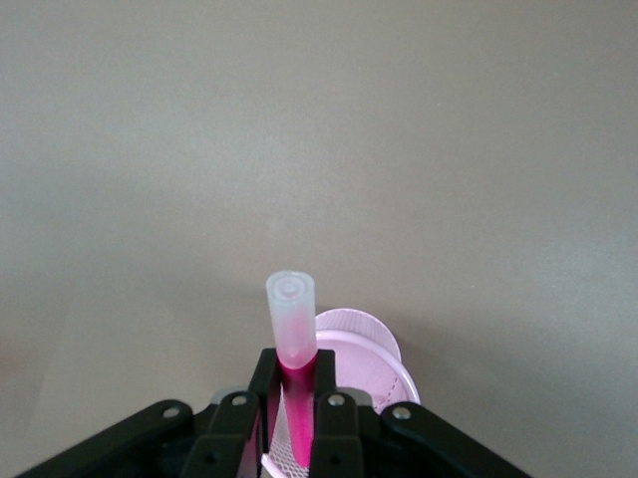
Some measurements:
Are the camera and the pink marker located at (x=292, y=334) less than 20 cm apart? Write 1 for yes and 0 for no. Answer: 1
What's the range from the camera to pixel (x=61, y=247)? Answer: 32.0 cm.
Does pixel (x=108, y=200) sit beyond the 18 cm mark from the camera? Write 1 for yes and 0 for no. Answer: 1
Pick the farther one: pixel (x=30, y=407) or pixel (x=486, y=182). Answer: Pixel (x=30, y=407).
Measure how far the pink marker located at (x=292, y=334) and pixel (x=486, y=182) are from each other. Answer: 20.7 cm.
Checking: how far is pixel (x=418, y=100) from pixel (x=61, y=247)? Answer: 31.1 cm.
